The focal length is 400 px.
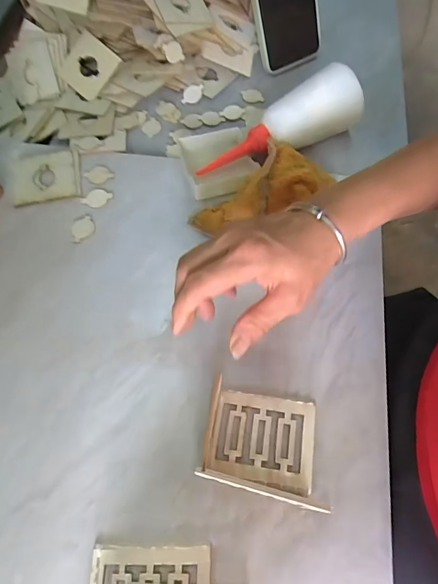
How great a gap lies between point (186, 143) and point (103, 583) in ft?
1.291

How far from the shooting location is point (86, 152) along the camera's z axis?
44.4cm

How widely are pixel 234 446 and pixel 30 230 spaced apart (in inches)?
11.09

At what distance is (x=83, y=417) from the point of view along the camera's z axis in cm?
31.7

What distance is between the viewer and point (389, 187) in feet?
0.920

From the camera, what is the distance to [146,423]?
31.4cm

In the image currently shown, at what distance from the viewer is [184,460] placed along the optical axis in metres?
0.306

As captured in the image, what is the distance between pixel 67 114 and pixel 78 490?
410 mm

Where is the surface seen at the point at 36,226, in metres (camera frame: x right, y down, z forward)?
(-0.181, -0.065, 0.399)

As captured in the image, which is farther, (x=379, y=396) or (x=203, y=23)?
(x=203, y=23)

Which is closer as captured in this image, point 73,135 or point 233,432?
point 233,432

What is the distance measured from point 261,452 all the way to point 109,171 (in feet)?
1.049

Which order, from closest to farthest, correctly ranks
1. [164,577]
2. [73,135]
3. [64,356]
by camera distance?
[164,577], [64,356], [73,135]

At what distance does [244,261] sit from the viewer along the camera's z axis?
25.5 cm

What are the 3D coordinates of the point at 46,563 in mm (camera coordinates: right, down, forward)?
(-119, 187, 277)

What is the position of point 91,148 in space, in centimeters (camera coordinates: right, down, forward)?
(-14.2, -16.0, 44.8)

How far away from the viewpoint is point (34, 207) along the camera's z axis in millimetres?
409

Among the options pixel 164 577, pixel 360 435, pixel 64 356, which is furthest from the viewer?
pixel 64 356

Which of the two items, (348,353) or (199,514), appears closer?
(199,514)

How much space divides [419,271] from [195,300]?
1029 millimetres

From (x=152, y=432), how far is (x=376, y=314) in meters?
0.210

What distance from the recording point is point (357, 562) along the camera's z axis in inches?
10.69

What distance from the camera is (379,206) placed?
284mm
